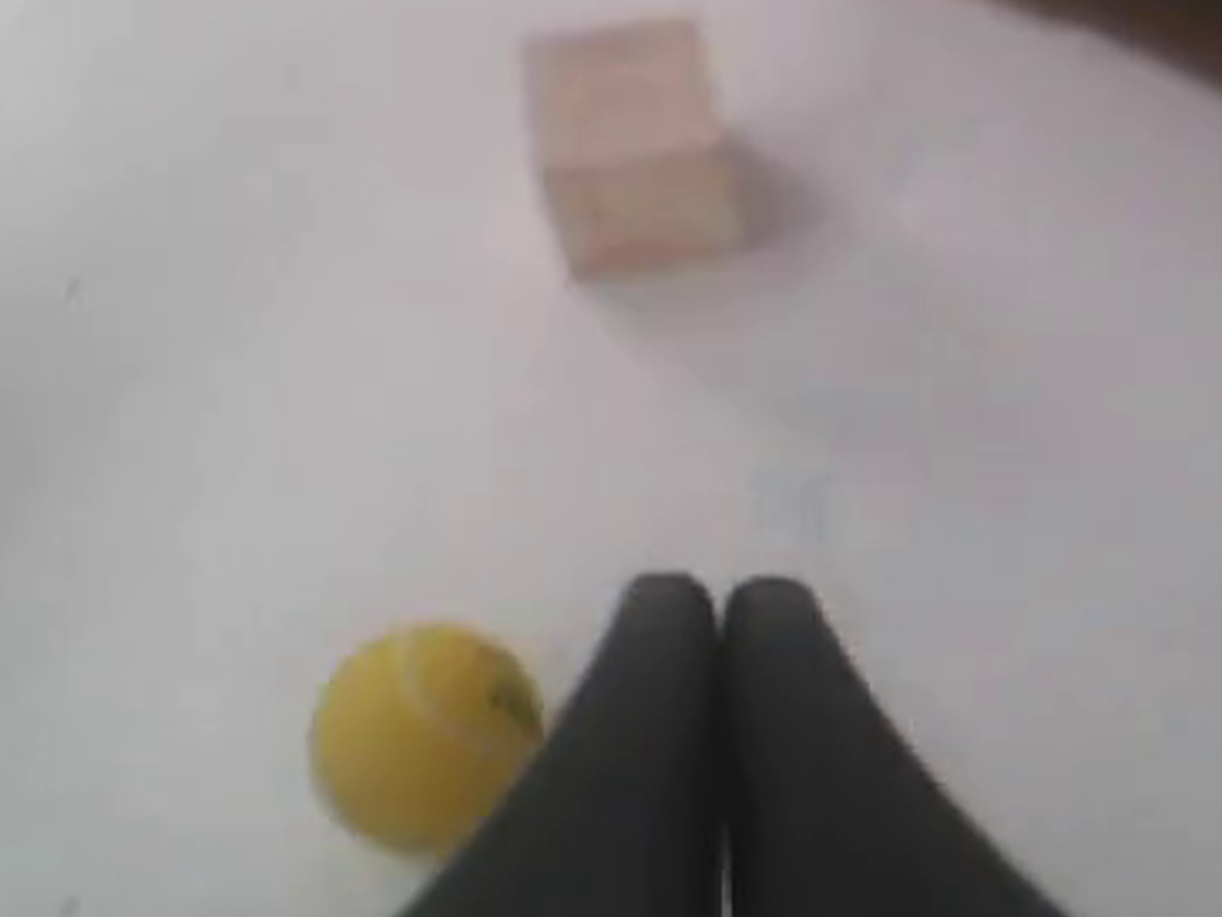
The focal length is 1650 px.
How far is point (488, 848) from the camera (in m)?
0.081
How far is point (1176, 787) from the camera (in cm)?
44.2
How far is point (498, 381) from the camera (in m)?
0.532
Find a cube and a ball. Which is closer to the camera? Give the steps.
Cube: pixel (636, 146), depth ≈ 51.1 cm
Ball: pixel (417, 737), depth ≈ 42.7 cm
Comparison: 42.7 < 51.1
Closer: ball
